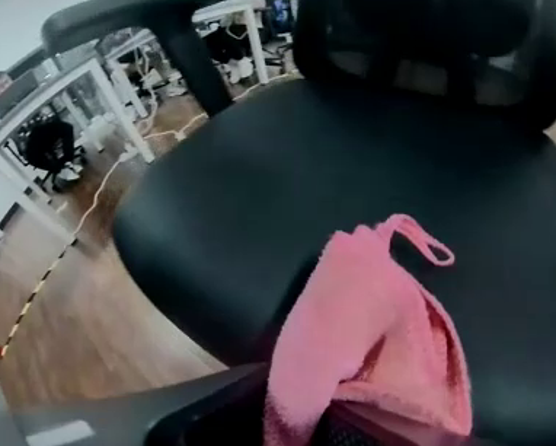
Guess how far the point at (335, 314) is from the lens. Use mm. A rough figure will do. 84
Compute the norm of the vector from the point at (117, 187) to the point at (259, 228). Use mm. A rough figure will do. 1527
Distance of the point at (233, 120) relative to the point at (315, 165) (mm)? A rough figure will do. 135
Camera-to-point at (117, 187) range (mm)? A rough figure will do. 1259
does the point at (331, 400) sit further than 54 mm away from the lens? yes
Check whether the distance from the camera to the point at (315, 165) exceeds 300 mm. no
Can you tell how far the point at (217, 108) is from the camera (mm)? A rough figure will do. 302
